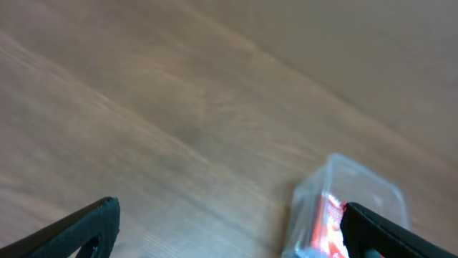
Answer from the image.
[request] I need to line up with the container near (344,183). How far sideways in cm? Answer in JSON. Count right as positive.
[reply] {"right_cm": 18.3}
[request] how far in front of the tool tip is the container, along the approach
I need it in cm. Answer in JSON.
[reply] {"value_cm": 22.5}
